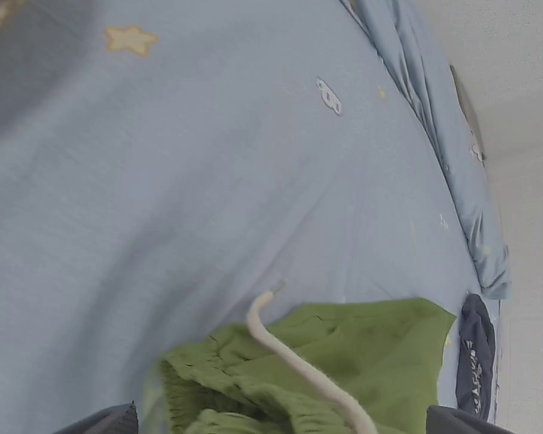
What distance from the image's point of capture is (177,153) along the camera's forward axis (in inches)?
7.61

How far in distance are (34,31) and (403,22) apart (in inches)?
23.84

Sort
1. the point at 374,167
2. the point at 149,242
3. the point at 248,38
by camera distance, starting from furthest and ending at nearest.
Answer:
the point at 374,167 > the point at 248,38 > the point at 149,242

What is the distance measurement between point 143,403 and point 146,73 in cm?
20.0

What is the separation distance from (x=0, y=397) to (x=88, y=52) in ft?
0.626

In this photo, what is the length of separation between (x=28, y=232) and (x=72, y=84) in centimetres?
8.7

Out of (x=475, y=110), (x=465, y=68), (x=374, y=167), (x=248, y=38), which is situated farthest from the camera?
(x=475, y=110)

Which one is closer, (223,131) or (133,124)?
(133,124)

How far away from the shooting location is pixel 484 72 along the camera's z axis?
143.7cm

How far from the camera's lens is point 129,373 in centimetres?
13.9

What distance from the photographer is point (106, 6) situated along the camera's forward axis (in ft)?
0.582

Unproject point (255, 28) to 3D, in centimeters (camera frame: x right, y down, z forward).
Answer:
(-1.6, -18.7, 28.7)

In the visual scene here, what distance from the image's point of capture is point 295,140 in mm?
287

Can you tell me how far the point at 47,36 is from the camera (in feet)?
0.478

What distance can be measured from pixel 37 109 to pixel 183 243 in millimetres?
111

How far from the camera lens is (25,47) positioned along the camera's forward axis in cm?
13.6

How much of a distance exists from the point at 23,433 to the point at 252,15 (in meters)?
0.369

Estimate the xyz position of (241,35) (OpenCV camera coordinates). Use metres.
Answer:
(-0.028, -0.169, 0.269)

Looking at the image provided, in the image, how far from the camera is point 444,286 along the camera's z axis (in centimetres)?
52.7

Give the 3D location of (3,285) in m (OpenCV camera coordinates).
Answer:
(-0.120, 0.027, 0.110)

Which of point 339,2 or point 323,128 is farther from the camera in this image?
point 339,2

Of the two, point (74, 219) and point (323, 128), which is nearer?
point (74, 219)

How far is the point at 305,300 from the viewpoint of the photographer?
246 millimetres
